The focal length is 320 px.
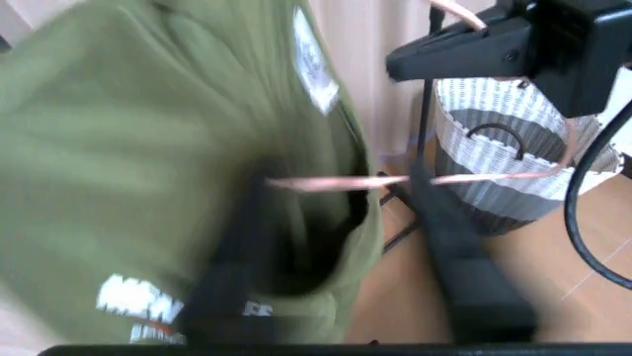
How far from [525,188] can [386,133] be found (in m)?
0.55

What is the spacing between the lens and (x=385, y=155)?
4.623ft

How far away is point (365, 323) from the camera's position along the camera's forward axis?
1061 mm

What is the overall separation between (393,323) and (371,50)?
876 millimetres

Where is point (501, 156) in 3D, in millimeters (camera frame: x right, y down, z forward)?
(513, -60, 862)

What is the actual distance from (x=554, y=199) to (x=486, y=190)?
0.589 ft

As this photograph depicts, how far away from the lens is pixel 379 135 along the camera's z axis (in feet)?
4.23

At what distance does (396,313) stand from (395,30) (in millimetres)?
913

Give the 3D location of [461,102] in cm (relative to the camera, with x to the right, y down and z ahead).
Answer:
(52.6, -27.0, 112.1)

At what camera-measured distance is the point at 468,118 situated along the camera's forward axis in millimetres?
1165

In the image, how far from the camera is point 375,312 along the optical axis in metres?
1.08

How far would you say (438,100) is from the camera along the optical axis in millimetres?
1006

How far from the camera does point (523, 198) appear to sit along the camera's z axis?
94.3 centimetres

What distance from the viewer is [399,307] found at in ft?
3.54

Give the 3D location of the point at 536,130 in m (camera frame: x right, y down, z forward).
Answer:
(0.767, -0.167, 1.082)

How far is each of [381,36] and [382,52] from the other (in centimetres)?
5.1

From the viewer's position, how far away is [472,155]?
926 mm
